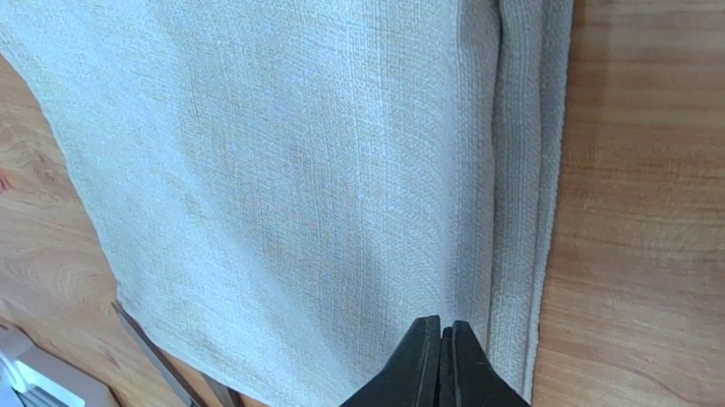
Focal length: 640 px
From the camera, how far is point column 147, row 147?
Approximately 264 millimeters
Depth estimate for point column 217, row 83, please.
Approximately 212 millimeters
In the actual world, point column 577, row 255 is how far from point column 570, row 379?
Approximately 44 millimeters
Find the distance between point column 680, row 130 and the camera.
Approximately 119 millimeters
